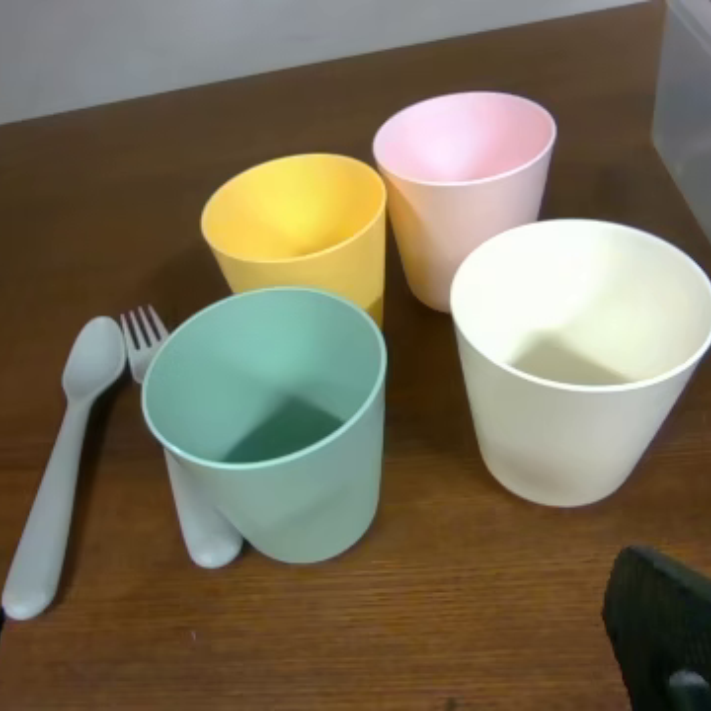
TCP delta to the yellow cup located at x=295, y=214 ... 6 millimetres left, 0 millimetres up, 227 millimetres forward
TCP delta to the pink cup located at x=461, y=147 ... 74 millimetres right, 27 millimetres up, 252 millimetres forward
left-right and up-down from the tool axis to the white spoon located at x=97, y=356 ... 109 millimetres left, 74 millimetres down
